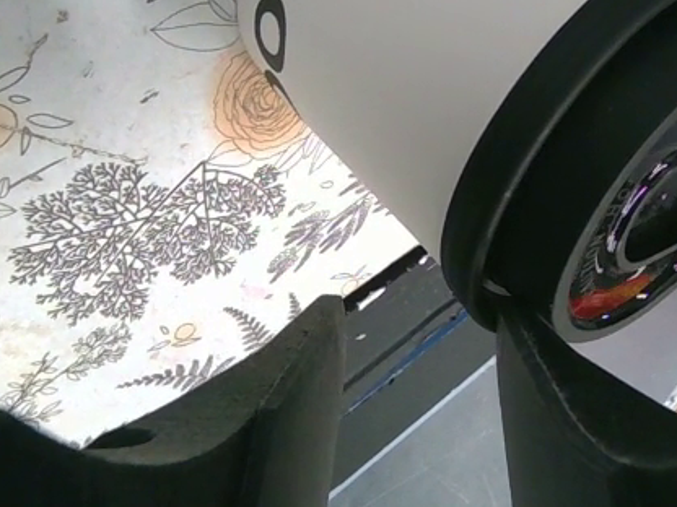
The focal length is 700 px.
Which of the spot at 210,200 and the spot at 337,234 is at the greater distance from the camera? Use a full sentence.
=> From the camera's viewpoint, the farther of the spot at 210,200 and the spot at 337,234 is the spot at 337,234.
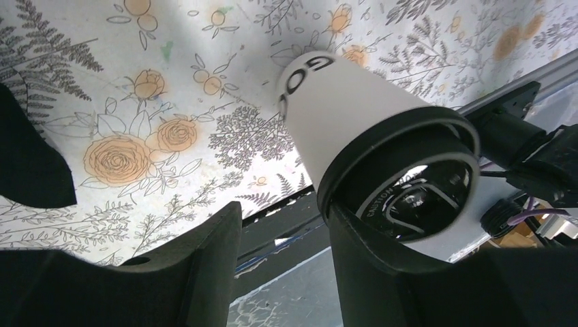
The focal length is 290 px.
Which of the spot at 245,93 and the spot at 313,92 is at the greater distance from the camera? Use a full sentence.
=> From the camera's viewpoint, the farther of the spot at 245,93 and the spot at 313,92 is the spot at 245,93.
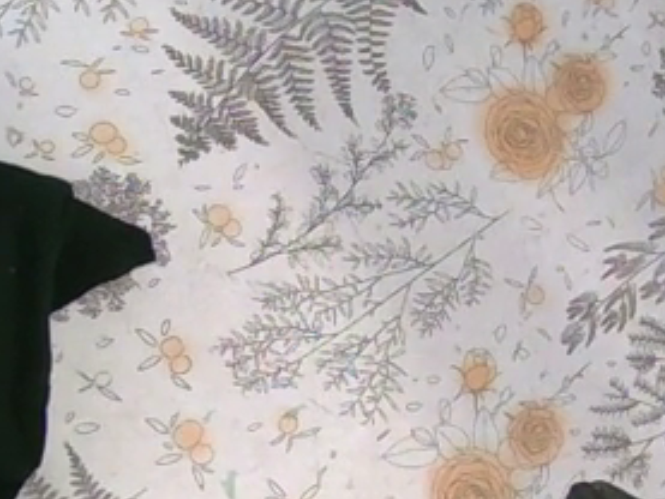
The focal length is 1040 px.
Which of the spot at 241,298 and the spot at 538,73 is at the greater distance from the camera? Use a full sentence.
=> From the camera's viewpoint, the farther of the spot at 241,298 and the spot at 538,73 is the spot at 538,73.
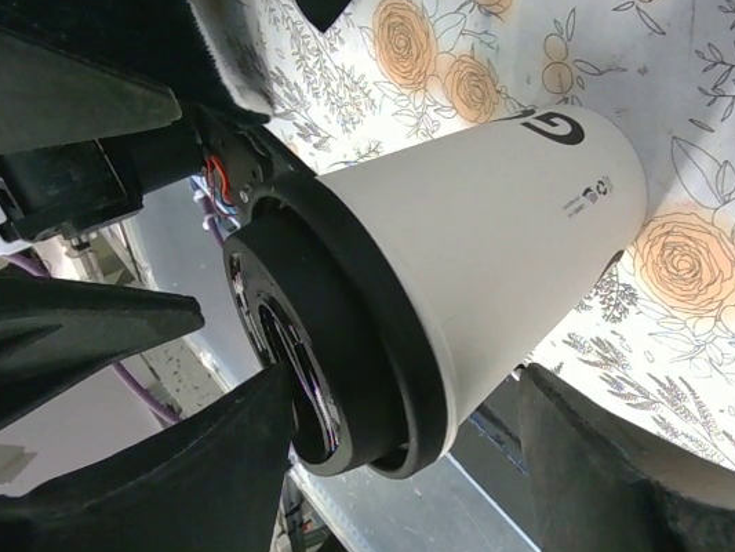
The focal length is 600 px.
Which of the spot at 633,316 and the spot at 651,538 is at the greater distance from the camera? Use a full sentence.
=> From the camera's viewpoint, the farther of the spot at 633,316 and the spot at 651,538 is the spot at 633,316.
